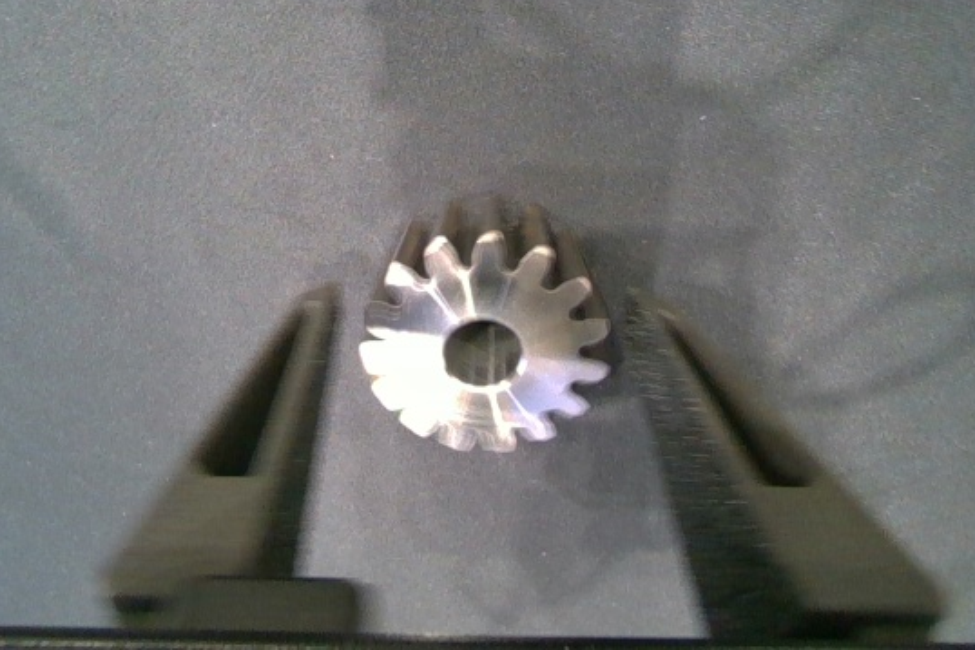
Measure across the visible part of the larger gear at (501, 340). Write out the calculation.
Real span ≈ 4.5 cm
Endpoints: (374, 340), (602, 340)
Span in the image = 602 - 374 = 228 px
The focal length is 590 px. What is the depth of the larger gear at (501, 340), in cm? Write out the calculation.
Distance = focal length · real span / span in the image = 590 · 4.5 / 228 = 11.6 cm
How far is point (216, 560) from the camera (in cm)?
6.6
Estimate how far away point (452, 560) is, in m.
0.186
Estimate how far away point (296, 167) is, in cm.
13.4
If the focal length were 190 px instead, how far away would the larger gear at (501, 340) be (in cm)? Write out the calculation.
Distance = focal length · real span / span in the image = 190 · 4.5 / 228 = 3.8 cm
